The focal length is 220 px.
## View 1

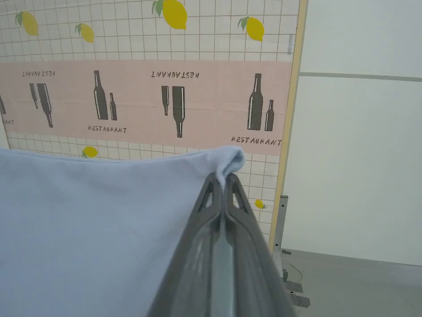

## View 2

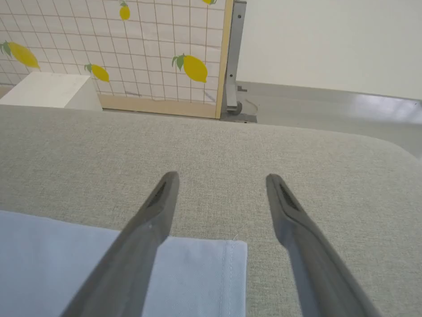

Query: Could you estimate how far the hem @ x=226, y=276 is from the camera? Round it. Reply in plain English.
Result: Seen from the camera, the hem @ x=226, y=276 lies at a depth of 18 centimeters.
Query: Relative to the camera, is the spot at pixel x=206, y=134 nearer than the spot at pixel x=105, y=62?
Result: Yes.
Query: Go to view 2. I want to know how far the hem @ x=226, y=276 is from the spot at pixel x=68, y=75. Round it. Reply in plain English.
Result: The real-world distance between the hem @ x=226, y=276 and the spot at pixel x=68, y=75 is approximately 91 centimeters.
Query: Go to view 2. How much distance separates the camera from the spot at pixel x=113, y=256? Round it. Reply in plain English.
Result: The distance between the camera and the spot at pixel x=113, y=256 comes out to 6 centimeters.
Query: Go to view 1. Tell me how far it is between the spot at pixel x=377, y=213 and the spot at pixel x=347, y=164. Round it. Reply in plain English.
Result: From the spot at pixel x=377, y=213 to the spot at pixel x=347, y=164 it is 27 centimeters.
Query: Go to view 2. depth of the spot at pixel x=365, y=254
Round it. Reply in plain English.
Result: The distance between the lens and the spot at pixel x=365, y=254 is 20 centimeters.
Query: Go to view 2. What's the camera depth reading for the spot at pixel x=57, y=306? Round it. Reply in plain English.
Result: Measured from the camera, the spot at pixel x=57, y=306 is 15 centimeters away.
